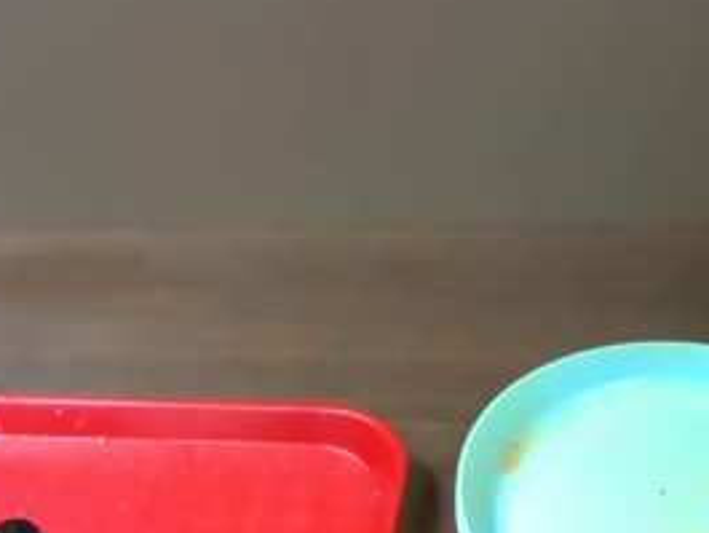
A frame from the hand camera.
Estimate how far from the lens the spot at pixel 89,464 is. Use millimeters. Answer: Around 418 millimeters.
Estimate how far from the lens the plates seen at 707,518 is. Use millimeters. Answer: Around 331 millimeters.
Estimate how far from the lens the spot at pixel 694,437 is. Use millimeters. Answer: Around 367 millimeters.
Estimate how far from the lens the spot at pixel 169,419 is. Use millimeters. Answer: Around 429 millimeters.
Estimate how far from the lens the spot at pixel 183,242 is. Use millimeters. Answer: Around 643 millimeters.
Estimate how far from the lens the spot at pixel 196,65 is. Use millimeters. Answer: Around 602 millimeters.
